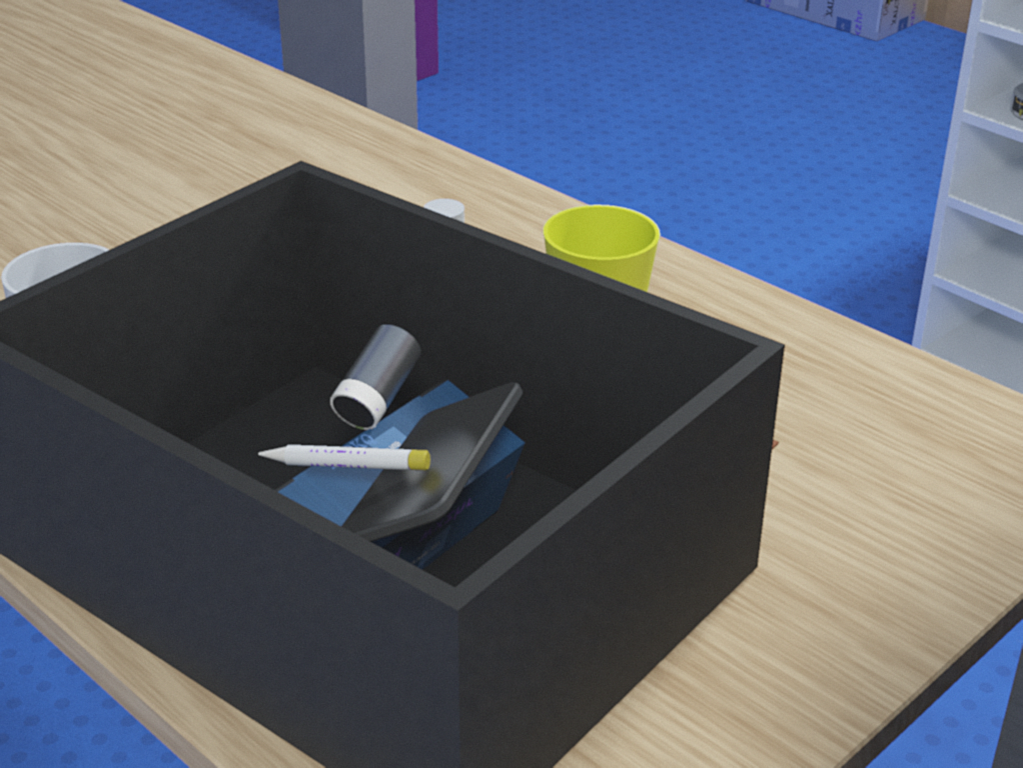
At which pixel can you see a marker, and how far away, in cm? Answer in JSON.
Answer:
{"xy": [352, 457], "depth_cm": 88.8}

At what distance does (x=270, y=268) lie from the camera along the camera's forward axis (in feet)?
3.655

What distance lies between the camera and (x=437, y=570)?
39.12 inches

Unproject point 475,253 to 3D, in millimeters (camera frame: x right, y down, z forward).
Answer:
(-24, -87, 1027)

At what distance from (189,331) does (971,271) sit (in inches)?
61.91

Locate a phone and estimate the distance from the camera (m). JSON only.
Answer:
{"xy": [447, 472], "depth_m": 0.863}

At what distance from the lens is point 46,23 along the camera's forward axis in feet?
5.999

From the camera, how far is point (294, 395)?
3.811 ft

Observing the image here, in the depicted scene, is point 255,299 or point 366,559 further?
point 255,299

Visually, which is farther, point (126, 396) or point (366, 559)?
point (126, 396)

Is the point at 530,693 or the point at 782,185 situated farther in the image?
the point at 782,185

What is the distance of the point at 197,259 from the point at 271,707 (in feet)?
1.096

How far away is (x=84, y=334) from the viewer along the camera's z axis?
3.264ft

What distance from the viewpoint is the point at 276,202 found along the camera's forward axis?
1095 mm

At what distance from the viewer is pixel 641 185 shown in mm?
2911

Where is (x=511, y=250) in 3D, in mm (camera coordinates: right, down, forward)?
(0, -87, 1005)

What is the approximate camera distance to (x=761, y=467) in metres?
0.949

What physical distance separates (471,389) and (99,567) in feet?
0.961

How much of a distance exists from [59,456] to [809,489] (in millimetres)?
505
